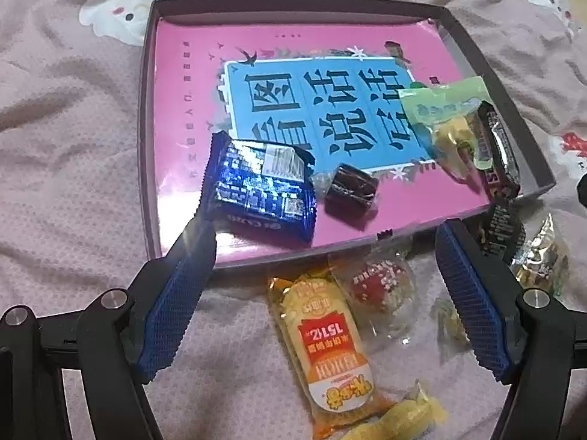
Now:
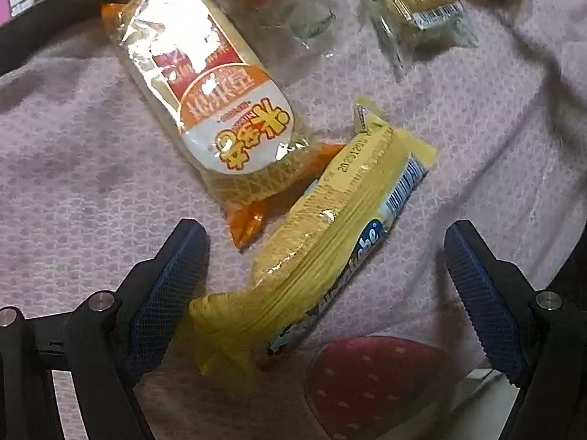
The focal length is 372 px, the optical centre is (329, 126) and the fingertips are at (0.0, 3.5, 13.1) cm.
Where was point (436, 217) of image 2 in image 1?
out of view
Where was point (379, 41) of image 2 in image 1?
[438, 335]
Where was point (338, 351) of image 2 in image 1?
out of view
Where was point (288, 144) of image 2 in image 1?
[365, 400]
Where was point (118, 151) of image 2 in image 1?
[254, 368]
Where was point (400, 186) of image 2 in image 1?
[418, 435]
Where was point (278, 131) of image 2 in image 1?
[362, 393]
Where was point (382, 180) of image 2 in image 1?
[410, 432]
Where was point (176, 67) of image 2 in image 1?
[314, 342]
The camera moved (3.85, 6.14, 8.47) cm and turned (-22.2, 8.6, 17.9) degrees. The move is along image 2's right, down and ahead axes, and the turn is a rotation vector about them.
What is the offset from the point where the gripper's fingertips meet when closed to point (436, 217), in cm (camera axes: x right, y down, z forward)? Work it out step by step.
Match in image 1: out of view, so can't triangulate
Depth by eye ≈ 13.2 cm
Right of the camera ≈ 4.0 cm
Down from the camera ≈ 3.4 cm
From the fingertips = (right, down, depth) - fingertips = (4.0, 3.4, 13.2) - (0.0, 3.5, 13.1) = (4.0, -0.1, 0.1) cm
Would closing now pinch that exact spot? maybe
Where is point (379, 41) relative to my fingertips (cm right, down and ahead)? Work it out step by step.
Match in image 1: (438, 335)
Lens distortion: too large to triangulate
Depth by eye ≈ 15.9 cm
Right of the camera = (x - centre x) * depth / focal length = (379 - 329) * 15.9 / 372 = 2.1 cm
Down from the camera = (y - centre y) * depth / focal length = (41 - 126) * 15.9 / 372 = -3.6 cm
From the fingertips = (right, down, depth) - fingertips = (2.1, -3.6, 15.9) - (0.0, 3.5, 13.1) = (2.1, -7.1, 2.8) cm
Would closing now pinch that exact spot? no
